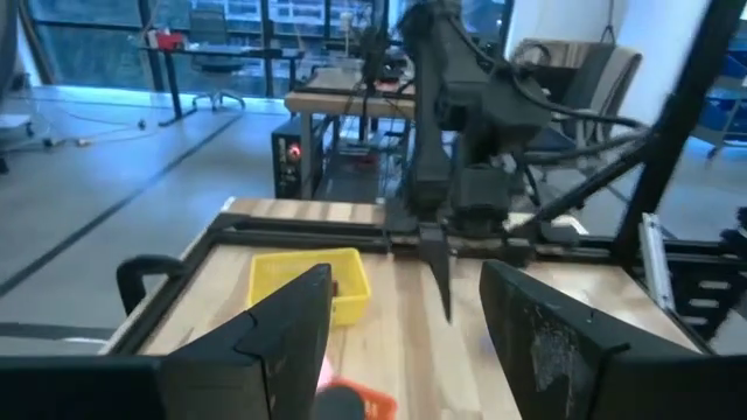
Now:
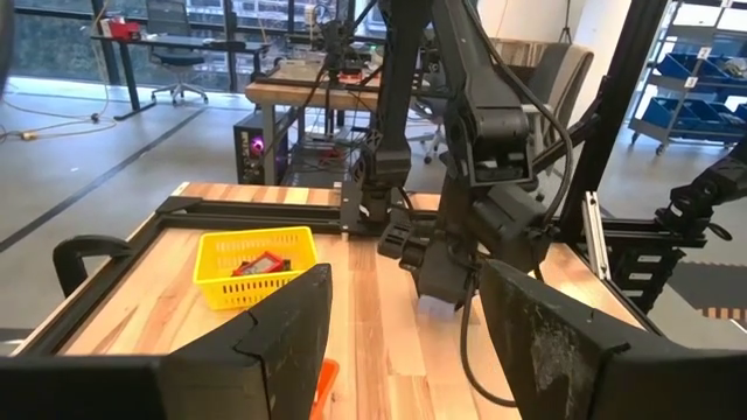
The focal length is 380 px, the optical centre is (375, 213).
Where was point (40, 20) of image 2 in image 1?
[92, 32]
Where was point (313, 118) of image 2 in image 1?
[347, 123]
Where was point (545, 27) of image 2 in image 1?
[586, 25]
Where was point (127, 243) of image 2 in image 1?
[183, 262]
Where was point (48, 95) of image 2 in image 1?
[100, 103]
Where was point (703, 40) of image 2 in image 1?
out of view
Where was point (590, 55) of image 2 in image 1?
[638, 57]
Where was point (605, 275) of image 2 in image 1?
[667, 303]
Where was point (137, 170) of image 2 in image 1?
[180, 175]
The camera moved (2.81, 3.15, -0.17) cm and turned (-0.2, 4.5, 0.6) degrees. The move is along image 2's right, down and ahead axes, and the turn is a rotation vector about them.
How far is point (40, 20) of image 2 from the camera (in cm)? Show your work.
Match in image 1: (92, 32)
Lens distortion: small
With the camera's turn undone = (92, 32) rotated by (0.2, -4.5, -0.6) degrees = (40, 22)
Parallax in y = 22 - 20 = 2 px, too small to triangulate
Depth by eye ≈ 380.7 cm
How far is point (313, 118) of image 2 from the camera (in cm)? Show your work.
Match in image 1: (347, 123)
Lens distortion: small
With the camera's turn undone = (347, 123) rotated by (0.2, -4.5, -0.6) degrees = (316, 121)
Parallax in x = 316 - 313 = 3 px, too small to triangulate
Depth by eye ≈ 340.9 cm
